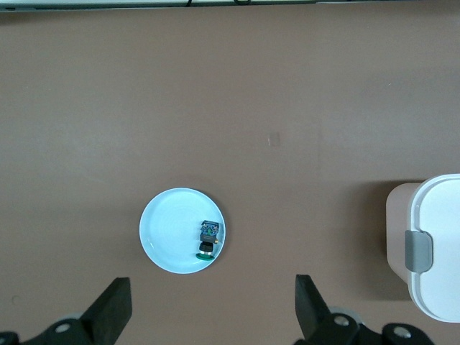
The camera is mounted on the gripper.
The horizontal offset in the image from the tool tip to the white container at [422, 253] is thirty-one centimetres to the right.
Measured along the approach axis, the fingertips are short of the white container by twenty-seven centimetres.
